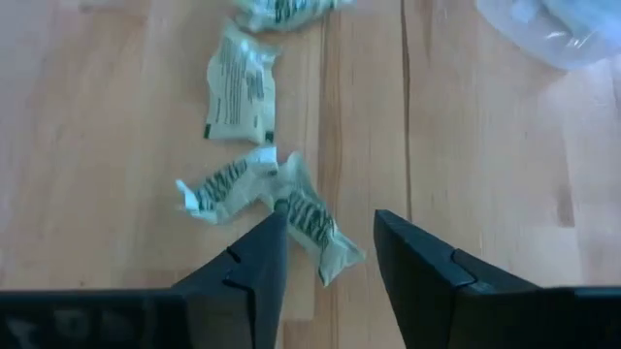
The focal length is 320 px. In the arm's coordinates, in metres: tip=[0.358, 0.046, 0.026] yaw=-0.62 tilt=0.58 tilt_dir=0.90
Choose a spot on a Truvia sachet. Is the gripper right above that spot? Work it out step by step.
Truvia sachet: pixel (240, 79)
Where the gripper would land: (331, 229)
Gap right in the image ≈ -0.041 m
Gap up in the image ≈ 0.066 m
Image right, in the arm's axes = (cos(yaw), sin(yaw)) = (cos(-0.62), sin(-0.62)) = (0.814, -0.581)
Image up, in the arm's axes = (-sin(yaw), cos(yaw)) = (0.581, 0.814)
Move = gap right × image right + gap up × image up = -0.041 × (0.814, -0.581) + 0.066 × (0.581, 0.814) = (0.005, 0.078) m
Target = tip + move = (0.358, 0.046) + (0.005, 0.078) = (0.363, 0.124) m
Distance to move = √(0.005² + 0.078²) = 0.078 m
Lined up (within 0.02 m)? 0.078 ≥ 0.02, so no
